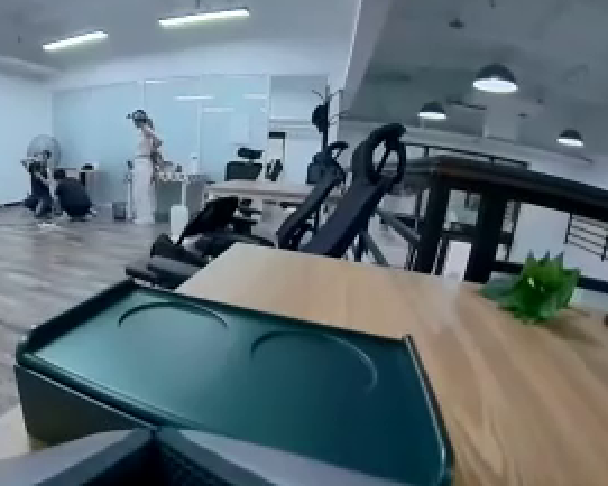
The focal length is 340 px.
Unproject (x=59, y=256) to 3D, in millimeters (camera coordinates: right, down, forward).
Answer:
(-2286, 117, 2652)

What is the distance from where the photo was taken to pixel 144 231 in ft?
13.420

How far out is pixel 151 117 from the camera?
4858 millimetres

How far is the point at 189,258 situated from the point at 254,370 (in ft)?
3.362

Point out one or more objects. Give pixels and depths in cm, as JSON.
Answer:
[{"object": "box", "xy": [223, 375], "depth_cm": 19.4}]

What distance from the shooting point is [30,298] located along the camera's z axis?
173.2 cm

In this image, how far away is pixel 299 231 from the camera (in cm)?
207.6

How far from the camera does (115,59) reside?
466.8 cm

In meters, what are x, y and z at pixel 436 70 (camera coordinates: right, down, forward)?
(2.541, -3.015, 6.188)

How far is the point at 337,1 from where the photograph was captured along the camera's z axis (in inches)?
181.69

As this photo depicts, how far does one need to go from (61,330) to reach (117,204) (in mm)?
5305

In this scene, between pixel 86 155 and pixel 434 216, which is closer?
pixel 434 216

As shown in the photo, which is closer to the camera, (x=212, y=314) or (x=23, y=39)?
(x=212, y=314)

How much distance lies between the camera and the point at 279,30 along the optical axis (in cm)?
477.9

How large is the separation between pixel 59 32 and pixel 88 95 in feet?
4.207

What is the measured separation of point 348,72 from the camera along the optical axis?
4.139 meters

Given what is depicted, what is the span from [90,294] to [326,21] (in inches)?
194.04

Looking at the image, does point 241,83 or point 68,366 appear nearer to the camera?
point 68,366
